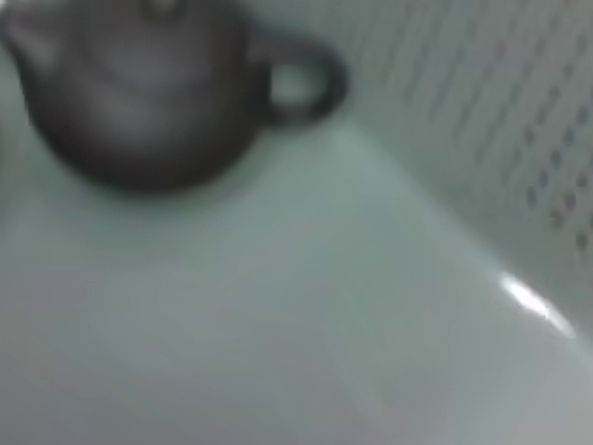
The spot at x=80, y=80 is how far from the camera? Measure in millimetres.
I'd say 340 millimetres.
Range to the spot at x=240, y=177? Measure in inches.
Approximately 15.0 inches.
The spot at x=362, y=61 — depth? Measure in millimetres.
I'd say 377 millimetres.
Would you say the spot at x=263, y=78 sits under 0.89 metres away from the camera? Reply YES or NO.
YES
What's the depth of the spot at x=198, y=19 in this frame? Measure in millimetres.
That's 342 millimetres.
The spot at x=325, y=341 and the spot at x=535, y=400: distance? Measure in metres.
Straight line: 0.065 metres.
